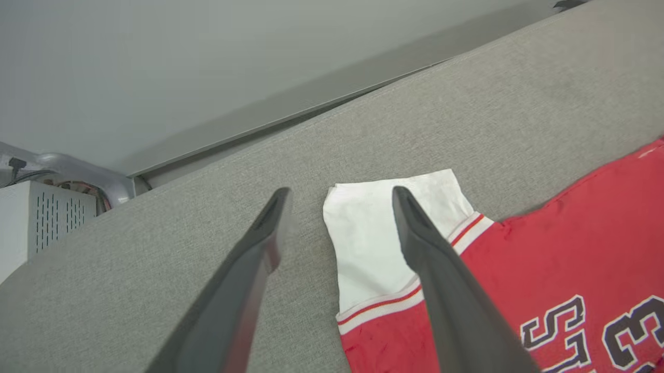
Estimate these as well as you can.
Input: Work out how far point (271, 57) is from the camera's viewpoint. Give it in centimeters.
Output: about 39.2 centimeters
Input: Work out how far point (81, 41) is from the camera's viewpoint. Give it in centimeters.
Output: about 26.2 centimeters
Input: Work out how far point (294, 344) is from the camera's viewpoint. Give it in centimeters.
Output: about 20.7 centimeters
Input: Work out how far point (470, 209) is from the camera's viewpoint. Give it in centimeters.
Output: about 23.4 centimeters
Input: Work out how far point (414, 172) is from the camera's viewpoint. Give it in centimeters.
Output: about 25.5 centimeters
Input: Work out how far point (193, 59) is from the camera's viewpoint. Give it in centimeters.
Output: about 34.2 centimeters
